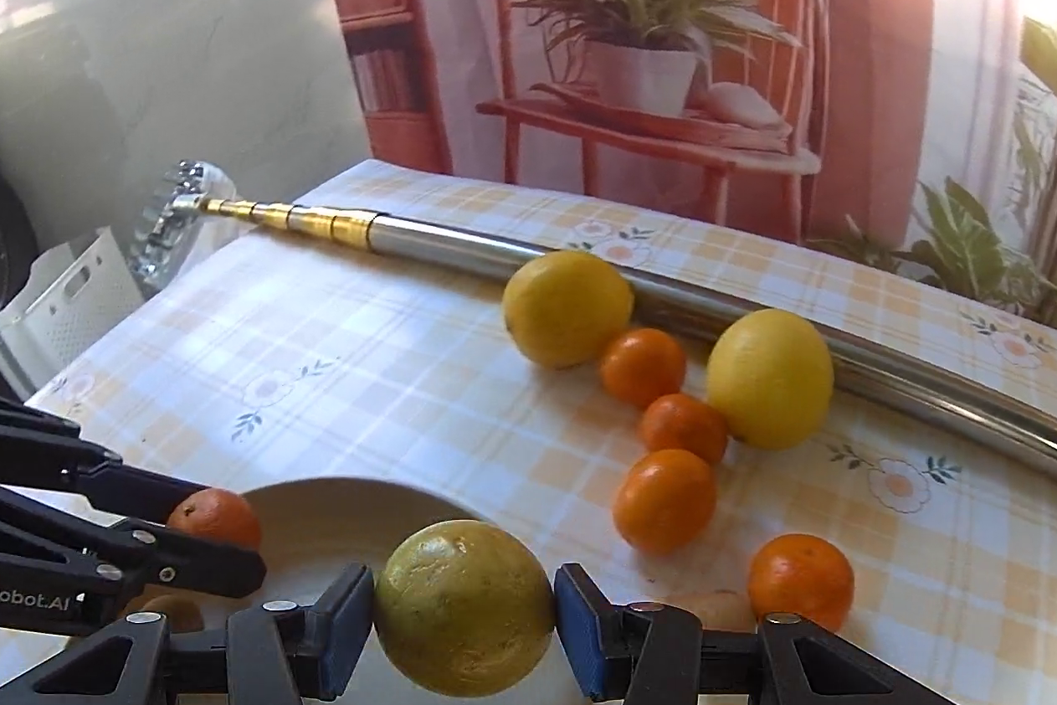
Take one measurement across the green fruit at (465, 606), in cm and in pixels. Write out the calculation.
Actual span ~ 3.9 cm
Edge pixels: (465, 519), (465, 697)
Span in the image = 697 - 519 = 178 px
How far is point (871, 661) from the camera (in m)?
0.069
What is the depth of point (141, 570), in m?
0.158
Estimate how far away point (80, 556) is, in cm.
13.7
